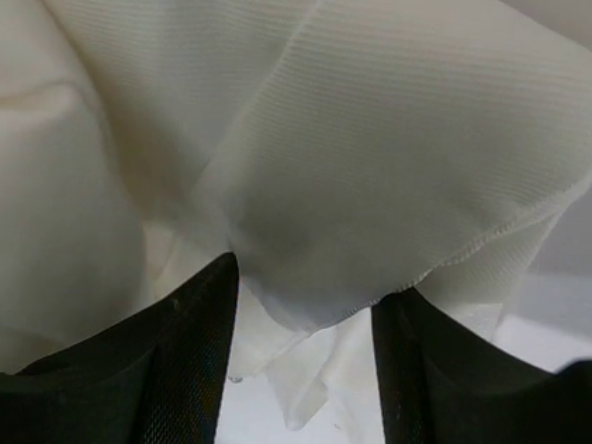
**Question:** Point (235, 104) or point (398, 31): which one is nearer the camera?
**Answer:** point (398, 31)

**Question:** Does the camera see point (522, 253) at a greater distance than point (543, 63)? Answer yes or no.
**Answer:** yes

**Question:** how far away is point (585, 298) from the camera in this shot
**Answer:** 4.8 inches

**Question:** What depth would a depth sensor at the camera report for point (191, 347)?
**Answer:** 4.0 inches

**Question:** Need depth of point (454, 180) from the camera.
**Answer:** 3.6 inches

